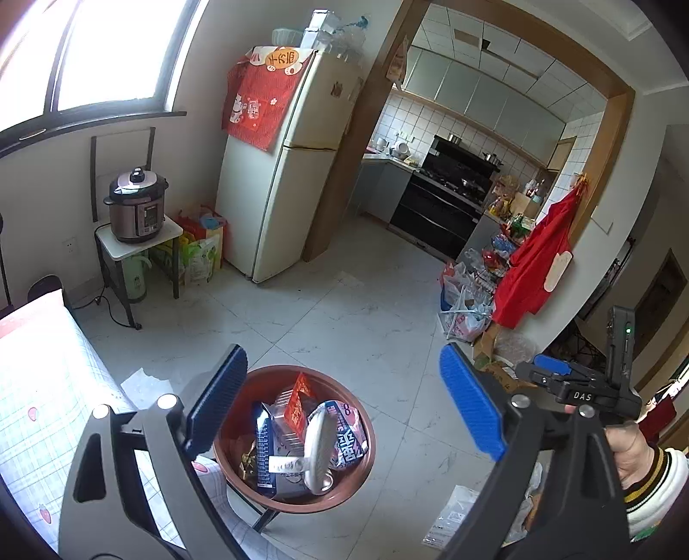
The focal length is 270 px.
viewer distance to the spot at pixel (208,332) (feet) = 4
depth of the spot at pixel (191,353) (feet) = 4
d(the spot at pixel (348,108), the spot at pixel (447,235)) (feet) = 7
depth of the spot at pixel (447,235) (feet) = 10
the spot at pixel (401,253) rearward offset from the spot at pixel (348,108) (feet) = 5
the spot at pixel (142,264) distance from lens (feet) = 4
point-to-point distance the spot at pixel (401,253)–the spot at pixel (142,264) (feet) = 8
